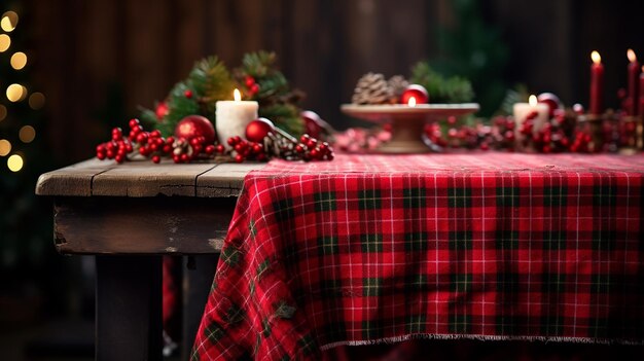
* **the tall red candle near <633, 83> observed depth:** 8.7 ft.
* **the red ornament ball near <195, 129> z distance from camera:** 7.6 ft.
* **nearer of the wooden cake stand and point <327, 208>:** Point <327, 208>.
* **the white pillar candle near <234, 117> camera depth:** 7.8 ft.
* **sensor-to-pine cone near <372, 89> distance:** 8.5 ft.
* **point <519, 238> distance from viewpoint:** 6.5 ft.
